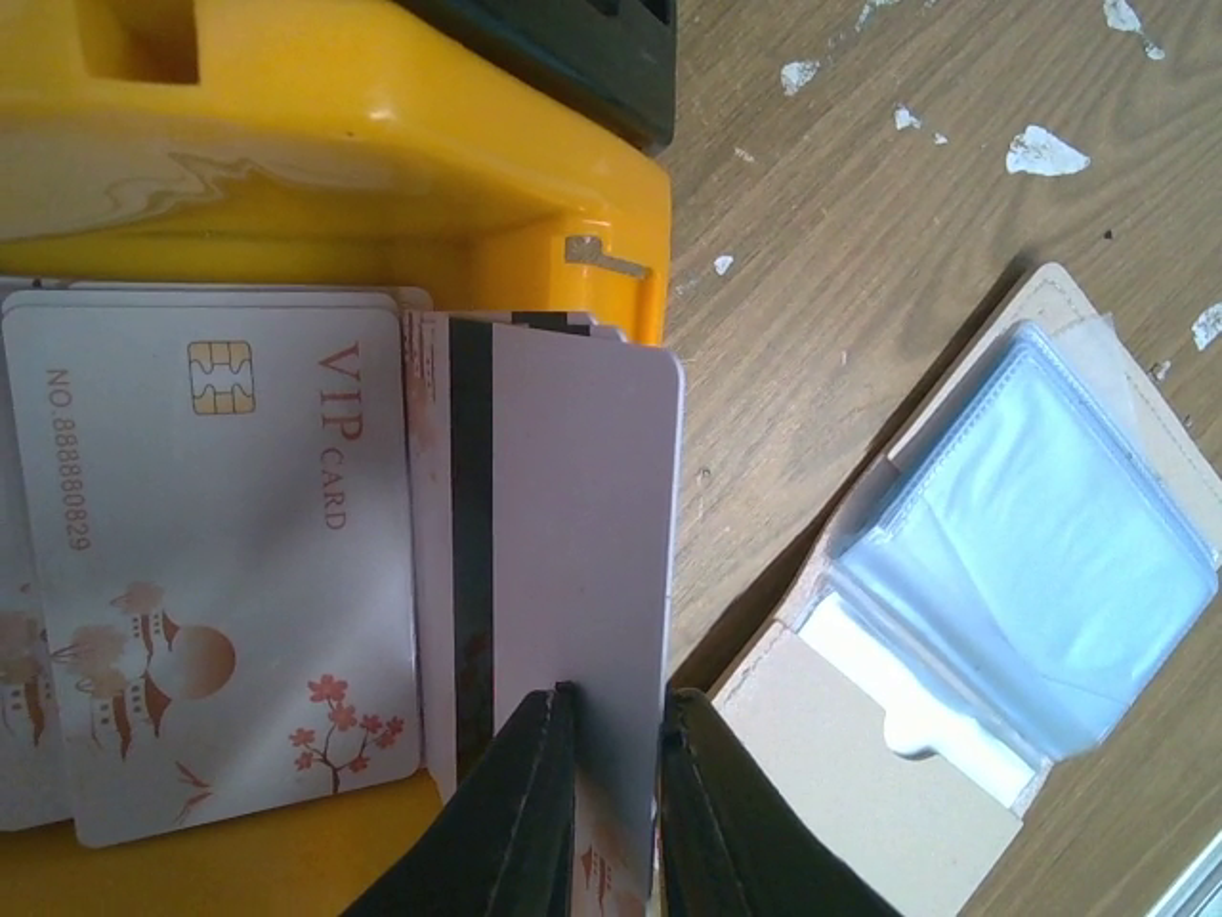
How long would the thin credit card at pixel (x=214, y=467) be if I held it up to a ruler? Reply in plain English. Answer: Physically, the thin credit card at pixel (x=214, y=467) is about 8.5 centimetres in length.
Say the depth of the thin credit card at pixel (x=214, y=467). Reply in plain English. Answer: The z-distance from the camera to the thin credit card at pixel (x=214, y=467) is 11.7 centimetres.
